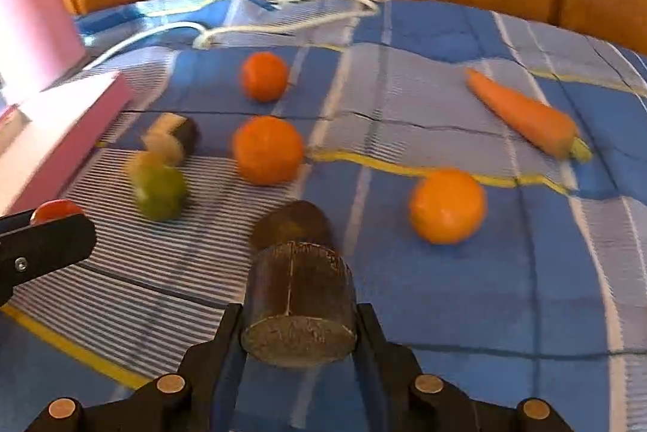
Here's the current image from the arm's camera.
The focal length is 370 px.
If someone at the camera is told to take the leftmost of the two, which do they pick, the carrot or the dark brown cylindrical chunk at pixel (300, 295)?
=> The dark brown cylindrical chunk
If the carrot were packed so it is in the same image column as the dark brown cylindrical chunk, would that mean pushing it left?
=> Yes
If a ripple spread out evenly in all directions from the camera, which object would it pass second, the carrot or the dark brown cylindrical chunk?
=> The carrot
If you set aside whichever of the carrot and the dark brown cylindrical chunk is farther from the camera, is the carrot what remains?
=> No
